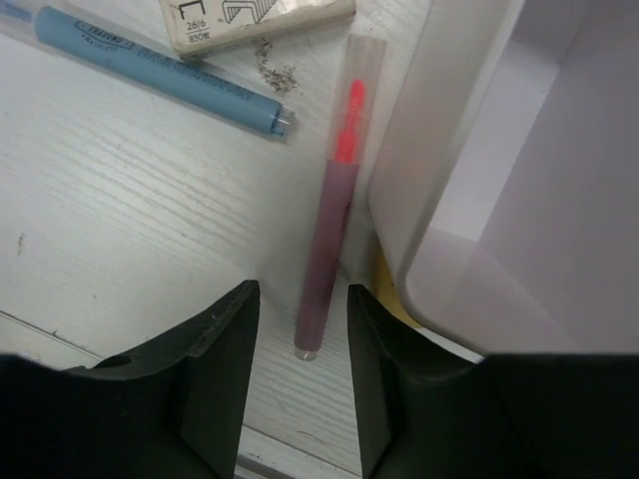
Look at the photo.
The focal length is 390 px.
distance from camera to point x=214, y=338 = 3.5 inches
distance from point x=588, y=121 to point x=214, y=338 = 4.5 inches
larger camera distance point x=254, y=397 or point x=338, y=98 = point x=254, y=397
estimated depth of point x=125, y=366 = 2.7 inches
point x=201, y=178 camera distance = 5.5 inches
